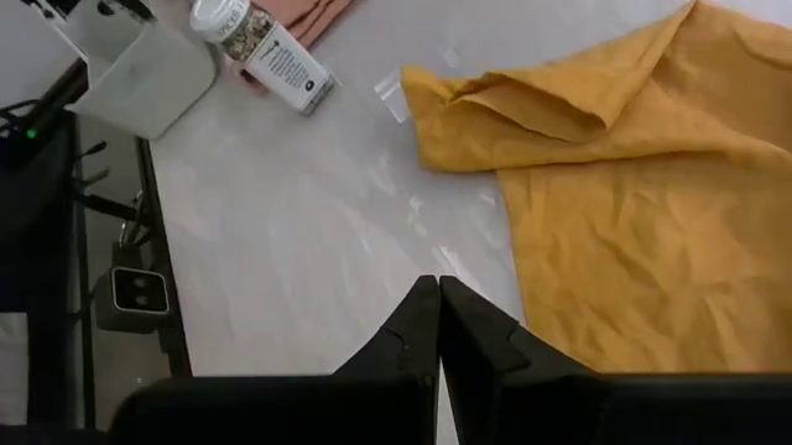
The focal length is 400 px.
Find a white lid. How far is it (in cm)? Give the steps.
Position in the image: (215, 25)
Endpoints: (191, 21), (241, 21)
Span in pixels = 241 − 191 = 50 px
Physical span ≈ 3.5 cm
Depth = focal length × physical span ÷ span in pixels = 400 × 3.5 ÷ 50 = 28.0 cm
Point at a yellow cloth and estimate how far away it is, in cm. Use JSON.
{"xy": [631, 135], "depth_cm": 20.3}
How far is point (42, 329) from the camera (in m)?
1.966
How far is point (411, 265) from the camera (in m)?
0.261
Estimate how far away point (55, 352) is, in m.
1.956
